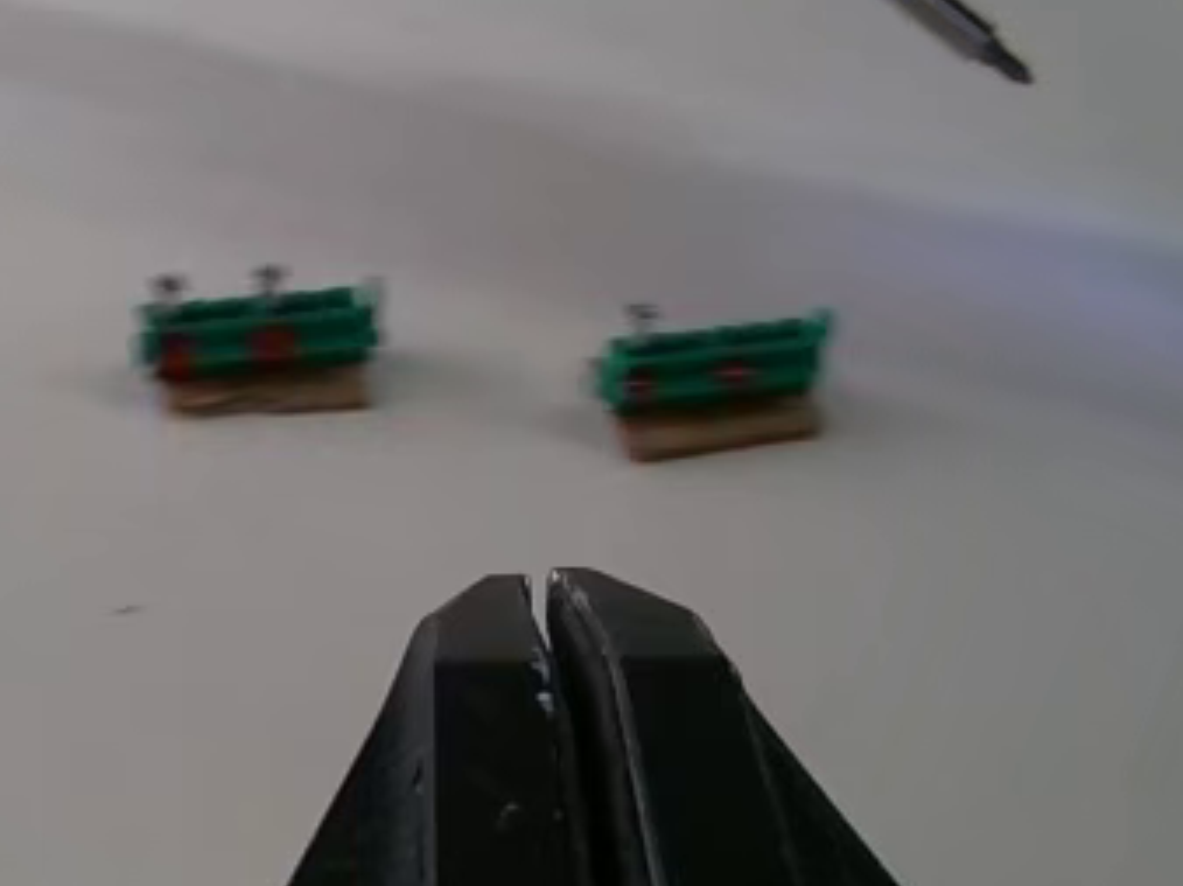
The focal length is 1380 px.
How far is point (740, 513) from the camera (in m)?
0.27
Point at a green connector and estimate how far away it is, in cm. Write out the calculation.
Position in the image: (750, 358)
Edge pixels: (595, 379), (821, 353)
Size in the image = sqrt((821 - 595)^2 + (379 - 353)^2) = 227 px
Physical size ≈ 4.6 cm
Depth = focal length * physical size / size in the image = 1380 * 4.6 / 227 = 28.0 cm
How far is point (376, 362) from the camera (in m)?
0.29
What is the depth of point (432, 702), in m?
0.07
